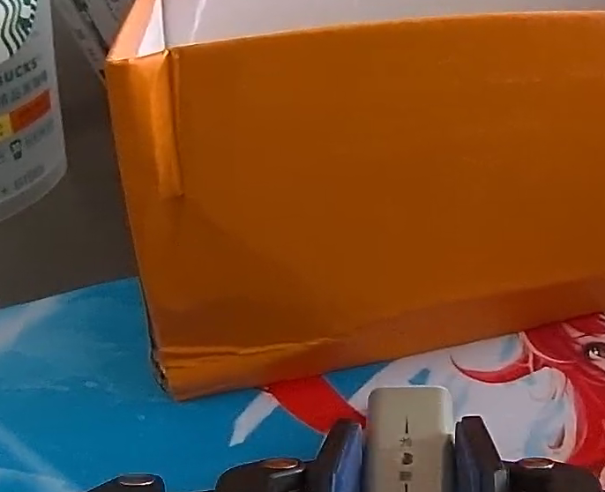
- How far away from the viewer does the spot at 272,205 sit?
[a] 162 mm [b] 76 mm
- [a]
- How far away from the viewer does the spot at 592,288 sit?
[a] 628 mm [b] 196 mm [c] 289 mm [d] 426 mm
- [b]
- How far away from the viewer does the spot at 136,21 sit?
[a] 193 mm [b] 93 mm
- [a]
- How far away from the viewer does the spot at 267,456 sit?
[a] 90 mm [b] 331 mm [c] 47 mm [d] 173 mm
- [d]
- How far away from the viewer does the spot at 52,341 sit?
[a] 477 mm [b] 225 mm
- [b]
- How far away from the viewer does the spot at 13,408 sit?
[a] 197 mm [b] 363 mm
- [a]
